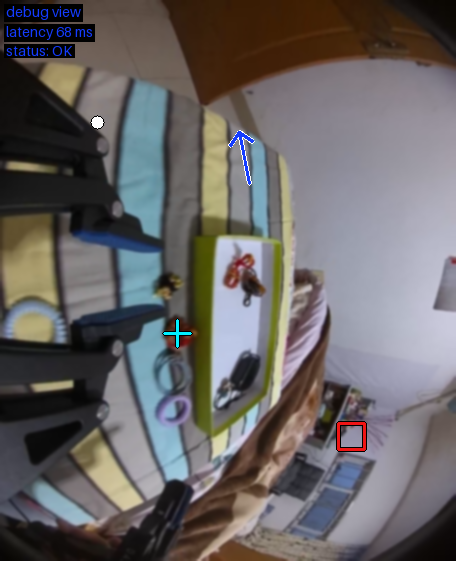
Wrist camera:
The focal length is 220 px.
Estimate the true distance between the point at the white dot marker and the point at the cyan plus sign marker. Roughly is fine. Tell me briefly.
About 222 millimeters apart.
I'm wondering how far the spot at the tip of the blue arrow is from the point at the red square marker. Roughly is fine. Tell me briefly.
Approximately 2867 millimeters.
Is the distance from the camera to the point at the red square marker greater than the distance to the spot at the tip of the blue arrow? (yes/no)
Yes.
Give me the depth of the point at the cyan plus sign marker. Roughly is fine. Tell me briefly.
About 219 millimeters.
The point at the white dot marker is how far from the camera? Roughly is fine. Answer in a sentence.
It's about 130 millimeters away.
